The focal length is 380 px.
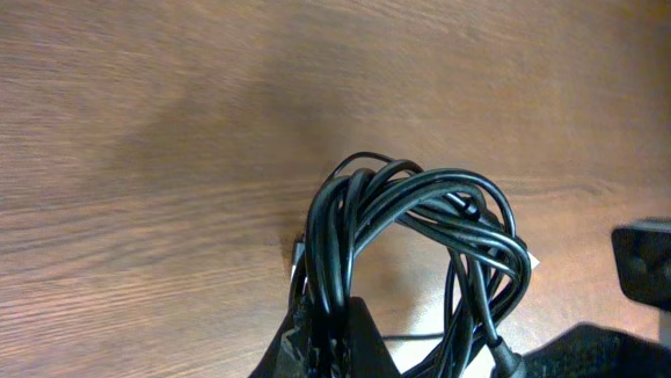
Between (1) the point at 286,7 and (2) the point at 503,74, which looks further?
(2) the point at 503,74

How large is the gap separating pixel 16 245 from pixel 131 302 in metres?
0.058

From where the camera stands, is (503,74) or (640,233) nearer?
(640,233)

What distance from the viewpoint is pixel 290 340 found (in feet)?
0.230

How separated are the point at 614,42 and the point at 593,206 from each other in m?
0.259

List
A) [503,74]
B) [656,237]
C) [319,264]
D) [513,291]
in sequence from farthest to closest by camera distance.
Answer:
[503,74], [656,237], [513,291], [319,264]

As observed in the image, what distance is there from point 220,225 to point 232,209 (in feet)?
0.039

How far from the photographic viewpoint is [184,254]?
0.215 meters

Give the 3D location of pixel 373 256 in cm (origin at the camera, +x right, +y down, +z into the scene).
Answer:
(2.9, 5.1, 28.5)

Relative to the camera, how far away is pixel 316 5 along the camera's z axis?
272 millimetres

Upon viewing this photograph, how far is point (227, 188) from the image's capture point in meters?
0.230

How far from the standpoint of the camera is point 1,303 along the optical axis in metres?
0.173

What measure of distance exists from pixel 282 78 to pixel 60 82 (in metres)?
0.124

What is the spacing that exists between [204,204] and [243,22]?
0.120m

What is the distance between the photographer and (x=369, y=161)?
0.288 metres

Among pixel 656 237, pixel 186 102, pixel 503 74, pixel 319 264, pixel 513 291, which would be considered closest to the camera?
pixel 319 264

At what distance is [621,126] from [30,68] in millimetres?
663

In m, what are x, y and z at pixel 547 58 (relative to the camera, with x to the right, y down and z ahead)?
(0.250, -0.154, 0.437)

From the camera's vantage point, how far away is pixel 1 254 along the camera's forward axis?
0.174 m

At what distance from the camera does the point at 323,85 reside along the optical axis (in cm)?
27.1

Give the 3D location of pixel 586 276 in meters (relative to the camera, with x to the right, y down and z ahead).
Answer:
(0.306, 0.107, 0.453)

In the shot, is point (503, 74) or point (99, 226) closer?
point (99, 226)

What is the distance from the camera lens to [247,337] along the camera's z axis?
0.761 ft
